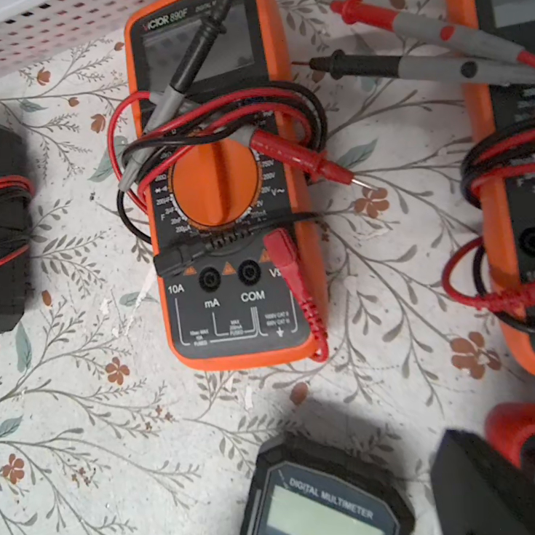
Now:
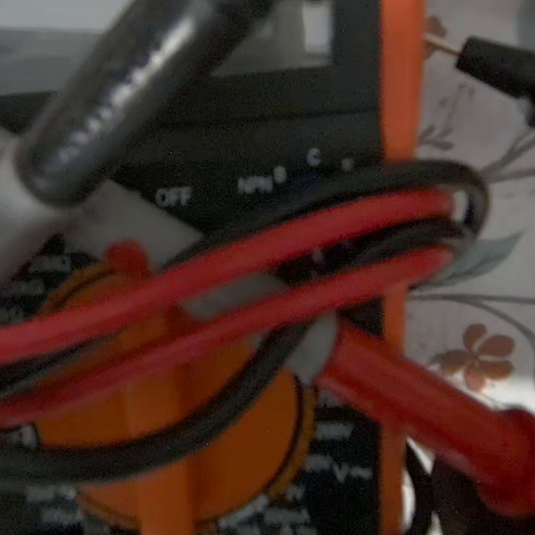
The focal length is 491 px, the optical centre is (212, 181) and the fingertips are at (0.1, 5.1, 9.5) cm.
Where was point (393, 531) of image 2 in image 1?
[291, 209]
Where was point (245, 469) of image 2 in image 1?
[242, 197]
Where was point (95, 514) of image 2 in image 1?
[194, 225]
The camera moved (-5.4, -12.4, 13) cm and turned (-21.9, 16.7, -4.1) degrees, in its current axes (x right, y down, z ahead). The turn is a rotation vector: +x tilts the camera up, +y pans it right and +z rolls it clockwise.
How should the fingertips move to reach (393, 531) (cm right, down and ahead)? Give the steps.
Match in image 1: (291, 209)
Lens distortion: small
With the camera's turn undone = (291, 209) rotated by (21.9, -16.7, 4.1) degrees = (150, 15)
Disparity in y = 15 − 531 = -516 px
Pixels from centre = 15 − 181 = -166 px
Depth = (focal length × move down − pixels from centre × move ahead) ÷ disparity = (491 × (-12.4) − (-166) × 13) ÷ (-516) = (-6088.4 − (-2158)) ÷ (-516) = -3930.4 ÷ (-516) = 7.6 cm
Right of the camera ≈ 2.8 cm
Down from the camera ≈ 5.1 cm
From the fingertips = (right, down, depth) − fingertips = (2.8, 5.1, 7.6) − (0.1, 5.1, 9.5) = (2.7, 0.0, -1.9) cm
Between the fingers? maybe
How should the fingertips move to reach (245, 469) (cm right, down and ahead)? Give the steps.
Match in image 1: (242, 197)
Lens distortion: small
With the camera's turn undone = (242, 197) rotated by (21.9, -16.7, 4.1) degrees = (98, -5)
Disparity in y = -5 − 469 = -474 px
Pixels from centre = -5 − 181 = -186 px
Depth = (focal length × move down − pixels from centre × move ahead) ÷ disparity = (491 × (-12.4) − (-186) × 13) ÷ (-474) = (-6088.4 − (-2418)) ÷ (-474) = -3670.4 ÷ (-474) = 7.7 cm
Right of the camera ≈ 0.5 cm
Down from the camera ≈ 4.3 cm
From the fingertips = (right, down, depth) − fingertips = (0.5, 4.3, 7.7) − (0.1, 5.1, 9.5) = (0.4, -0.8, -1.8) cm
Between the fingers? maybe
